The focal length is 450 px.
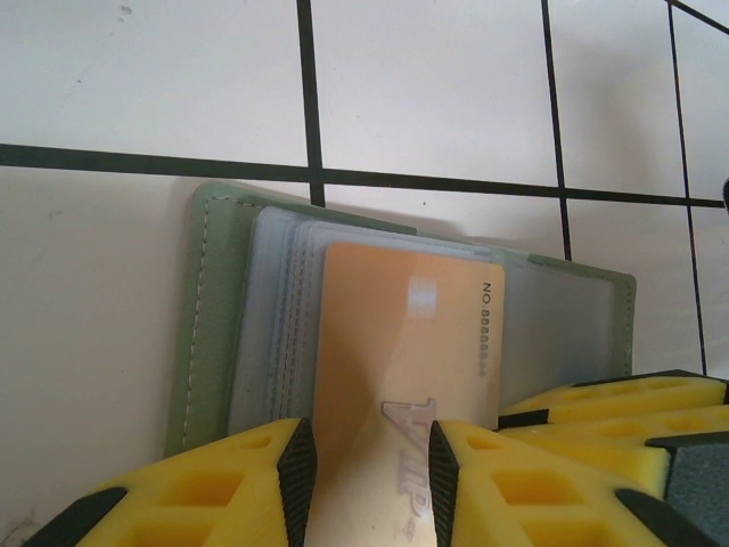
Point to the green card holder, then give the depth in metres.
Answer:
(211,319), 0.093 metres

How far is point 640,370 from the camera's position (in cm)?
18.4

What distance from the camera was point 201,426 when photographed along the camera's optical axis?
0.09m

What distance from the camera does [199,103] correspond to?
98 millimetres

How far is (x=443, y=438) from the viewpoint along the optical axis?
0.08 metres

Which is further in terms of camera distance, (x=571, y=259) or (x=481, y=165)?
(x=571, y=259)

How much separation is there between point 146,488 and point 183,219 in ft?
0.17

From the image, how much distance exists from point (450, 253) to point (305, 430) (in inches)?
2.30

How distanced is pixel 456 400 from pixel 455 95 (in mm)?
91

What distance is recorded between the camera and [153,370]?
0.09 meters

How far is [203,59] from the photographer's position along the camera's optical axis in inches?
3.90

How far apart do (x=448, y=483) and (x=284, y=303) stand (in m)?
0.05

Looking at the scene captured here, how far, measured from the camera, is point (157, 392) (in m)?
0.09

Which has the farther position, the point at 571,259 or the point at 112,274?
the point at 571,259

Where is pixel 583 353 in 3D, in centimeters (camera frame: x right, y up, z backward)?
(7.6, -2.7, -15.5)

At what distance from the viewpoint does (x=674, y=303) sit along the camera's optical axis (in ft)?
0.66

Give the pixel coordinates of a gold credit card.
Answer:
(399, 331)

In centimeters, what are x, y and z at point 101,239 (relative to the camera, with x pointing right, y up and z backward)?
(-5.1, 0.7, -8.7)

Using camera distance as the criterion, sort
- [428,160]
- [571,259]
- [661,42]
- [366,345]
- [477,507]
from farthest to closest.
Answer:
[661,42] > [571,259] > [428,160] > [366,345] > [477,507]
